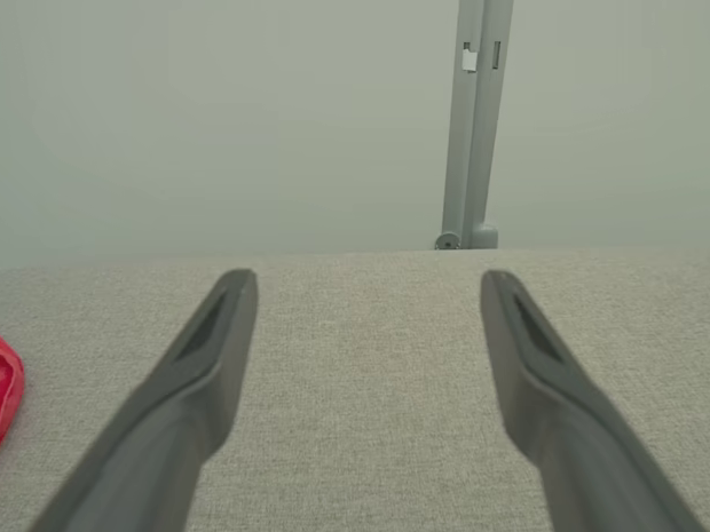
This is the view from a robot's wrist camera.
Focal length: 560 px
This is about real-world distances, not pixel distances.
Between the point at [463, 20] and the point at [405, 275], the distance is 395 mm.
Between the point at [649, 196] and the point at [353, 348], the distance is 656 mm.
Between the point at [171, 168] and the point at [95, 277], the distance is 314 mm.
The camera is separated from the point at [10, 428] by 300 mm.
